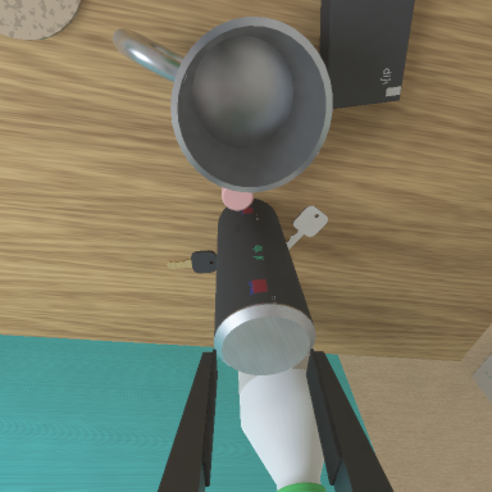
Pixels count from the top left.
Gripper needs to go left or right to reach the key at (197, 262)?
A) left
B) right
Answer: A
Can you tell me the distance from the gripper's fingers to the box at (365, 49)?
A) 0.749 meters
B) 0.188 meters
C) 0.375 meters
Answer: B
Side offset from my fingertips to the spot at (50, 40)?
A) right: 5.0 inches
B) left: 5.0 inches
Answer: B
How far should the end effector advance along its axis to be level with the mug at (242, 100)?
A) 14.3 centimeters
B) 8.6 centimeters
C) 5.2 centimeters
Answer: A
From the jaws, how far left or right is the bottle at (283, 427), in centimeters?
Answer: Right: 1.6 centimeters.
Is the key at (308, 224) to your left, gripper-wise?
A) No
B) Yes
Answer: A
